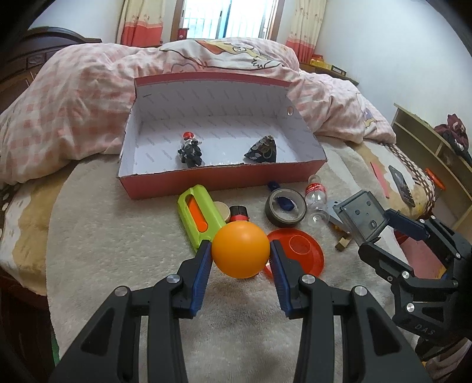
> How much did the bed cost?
Can't tell from the photo
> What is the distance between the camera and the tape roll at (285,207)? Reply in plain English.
Relative to the camera, the tape roll at (285,207) sits at a depth of 8.9 inches.
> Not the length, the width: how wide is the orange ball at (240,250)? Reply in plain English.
The physical width of the orange ball at (240,250) comes out to 1.5 inches.
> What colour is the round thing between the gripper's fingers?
Orange
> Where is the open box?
It is on the bed, behind the green object and the other loose items.
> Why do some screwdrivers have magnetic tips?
A magnetic tip holds steel screws in place so they don't fall off.
